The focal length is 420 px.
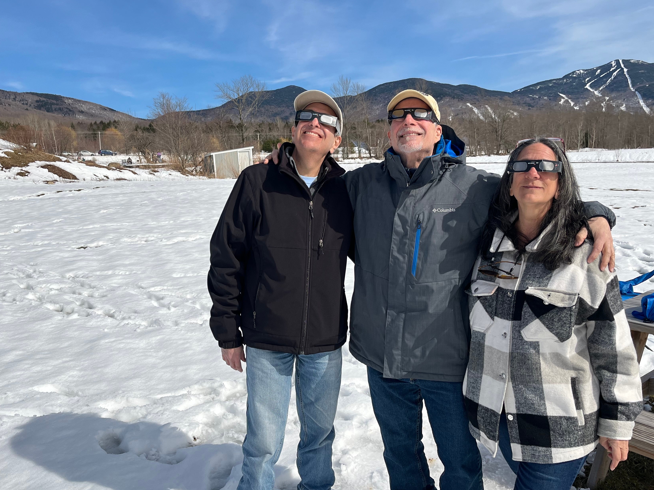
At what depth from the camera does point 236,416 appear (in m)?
3.07

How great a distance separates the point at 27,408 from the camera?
2998mm

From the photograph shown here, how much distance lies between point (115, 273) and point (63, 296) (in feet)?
3.51

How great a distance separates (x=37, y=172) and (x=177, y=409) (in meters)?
21.8

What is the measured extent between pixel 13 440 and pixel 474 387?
2.86 metres

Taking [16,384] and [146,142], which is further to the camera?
[146,142]

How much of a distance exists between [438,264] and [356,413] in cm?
174

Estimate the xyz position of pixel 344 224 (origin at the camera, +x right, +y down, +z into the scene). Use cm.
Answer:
(8, -10, 211)

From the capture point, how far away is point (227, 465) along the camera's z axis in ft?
8.66

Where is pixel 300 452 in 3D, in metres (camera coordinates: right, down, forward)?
(-0.14, 1.07, 2.17)

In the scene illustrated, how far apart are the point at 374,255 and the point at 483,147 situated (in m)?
79.0

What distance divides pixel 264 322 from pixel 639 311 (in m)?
2.40

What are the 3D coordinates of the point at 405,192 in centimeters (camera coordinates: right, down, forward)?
(35, -24, 195)

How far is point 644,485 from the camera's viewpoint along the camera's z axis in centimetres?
261

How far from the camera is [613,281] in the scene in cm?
158

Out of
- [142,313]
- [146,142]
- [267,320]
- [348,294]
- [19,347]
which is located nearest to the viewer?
[267,320]

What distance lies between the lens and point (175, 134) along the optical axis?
103ft

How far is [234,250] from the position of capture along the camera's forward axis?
204 cm

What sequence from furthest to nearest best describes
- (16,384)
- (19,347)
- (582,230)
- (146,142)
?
1. (146,142)
2. (19,347)
3. (16,384)
4. (582,230)

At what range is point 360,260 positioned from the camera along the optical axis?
82.3 inches

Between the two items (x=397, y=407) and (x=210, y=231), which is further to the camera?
(x=210, y=231)

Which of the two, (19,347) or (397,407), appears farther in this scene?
(19,347)

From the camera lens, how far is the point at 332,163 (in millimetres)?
2174
